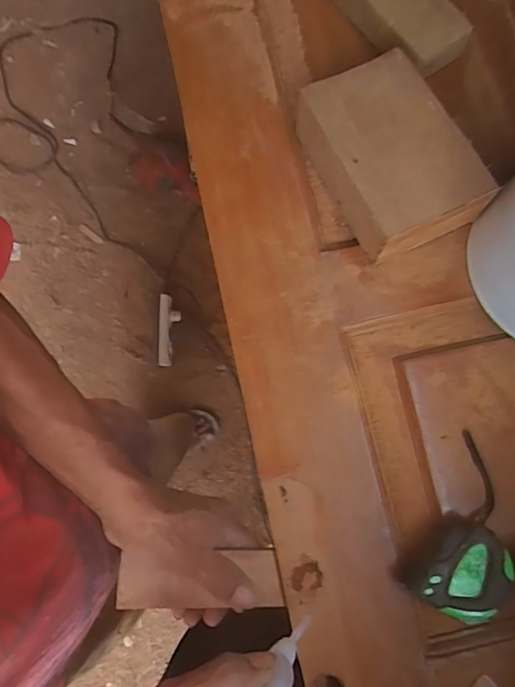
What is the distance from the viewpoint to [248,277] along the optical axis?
0.43 m

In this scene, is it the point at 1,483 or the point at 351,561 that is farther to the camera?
the point at 351,561

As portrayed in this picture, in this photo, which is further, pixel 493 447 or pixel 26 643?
pixel 493 447

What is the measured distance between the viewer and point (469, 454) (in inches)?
16.01

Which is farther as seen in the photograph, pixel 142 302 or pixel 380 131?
pixel 142 302

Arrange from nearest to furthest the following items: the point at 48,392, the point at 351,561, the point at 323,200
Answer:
the point at 48,392 → the point at 351,561 → the point at 323,200

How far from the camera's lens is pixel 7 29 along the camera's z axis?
139.4cm

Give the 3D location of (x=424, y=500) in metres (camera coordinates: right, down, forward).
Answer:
(0.144, 0.135, 0.406)

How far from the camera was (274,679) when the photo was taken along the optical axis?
0.28 meters

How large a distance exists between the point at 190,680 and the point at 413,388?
0.28m

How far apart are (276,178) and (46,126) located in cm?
122.9

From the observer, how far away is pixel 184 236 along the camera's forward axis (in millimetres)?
1299

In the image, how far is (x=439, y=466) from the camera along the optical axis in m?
0.41

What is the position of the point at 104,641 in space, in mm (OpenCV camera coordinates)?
(-201, 391, 619)

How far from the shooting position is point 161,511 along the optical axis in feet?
1.20

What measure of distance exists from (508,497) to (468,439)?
57 millimetres

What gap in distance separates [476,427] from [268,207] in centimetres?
27.1

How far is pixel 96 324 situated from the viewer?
1299 mm

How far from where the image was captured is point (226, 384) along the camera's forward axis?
123.3 cm

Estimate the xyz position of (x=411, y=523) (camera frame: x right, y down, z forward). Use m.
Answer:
(0.132, 0.154, 0.405)

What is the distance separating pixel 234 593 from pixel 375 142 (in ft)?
1.28

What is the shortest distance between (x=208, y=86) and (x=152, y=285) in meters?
0.87

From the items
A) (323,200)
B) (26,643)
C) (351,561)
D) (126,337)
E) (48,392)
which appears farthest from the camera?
(126,337)
